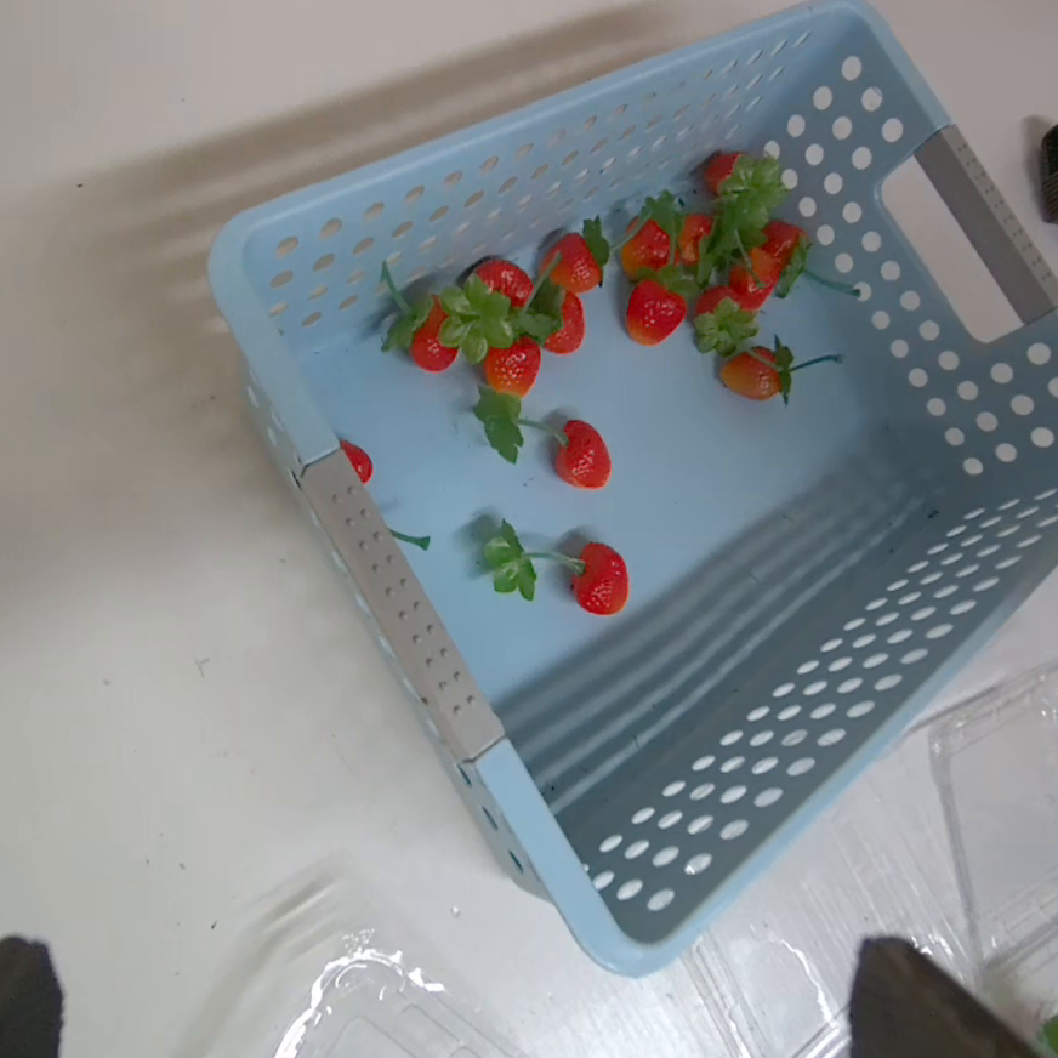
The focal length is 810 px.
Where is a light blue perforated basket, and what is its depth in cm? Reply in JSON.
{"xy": [835, 534], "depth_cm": 35.4}
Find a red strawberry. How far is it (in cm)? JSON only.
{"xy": [511, 367], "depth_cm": 30.5}
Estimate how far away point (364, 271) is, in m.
0.27
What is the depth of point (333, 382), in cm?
29.9
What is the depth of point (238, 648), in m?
0.27
